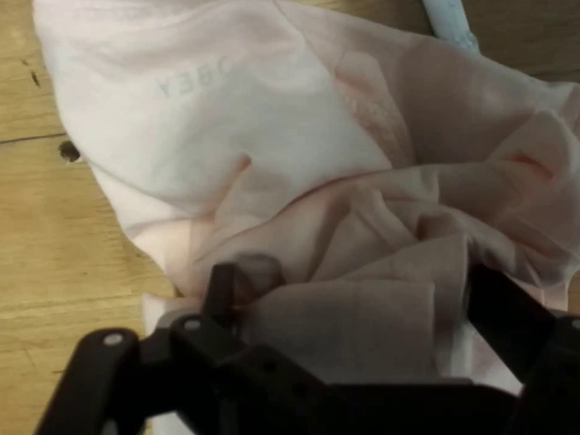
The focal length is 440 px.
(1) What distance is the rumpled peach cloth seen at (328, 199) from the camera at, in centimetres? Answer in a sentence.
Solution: Relative to the camera, the rumpled peach cloth seen at (328, 199) sits at a depth of 14.7 centimeters.
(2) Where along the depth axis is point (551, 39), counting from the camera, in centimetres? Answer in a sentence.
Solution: The depth of point (551, 39) is 16.9 centimeters.
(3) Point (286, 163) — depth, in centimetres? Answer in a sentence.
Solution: Point (286, 163) has a depth from the camera of 13.9 centimeters.
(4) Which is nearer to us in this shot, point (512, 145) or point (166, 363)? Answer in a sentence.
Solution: Between point (512, 145) and point (166, 363), the one closer to the camera is point (166, 363).
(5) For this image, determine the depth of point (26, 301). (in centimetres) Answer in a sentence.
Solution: The depth of point (26, 301) is 21.2 centimeters.
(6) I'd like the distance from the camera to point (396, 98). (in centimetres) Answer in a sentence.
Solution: Point (396, 98) has a depth from the camera of 17.1 centimeters.
